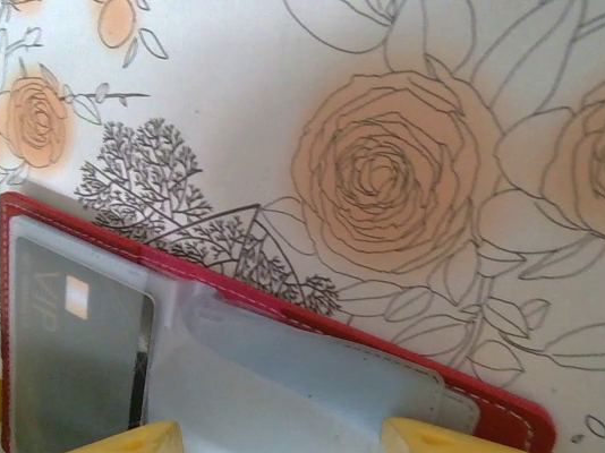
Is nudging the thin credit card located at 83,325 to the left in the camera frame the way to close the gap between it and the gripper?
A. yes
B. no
B
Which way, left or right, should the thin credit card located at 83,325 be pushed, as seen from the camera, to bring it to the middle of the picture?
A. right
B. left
A
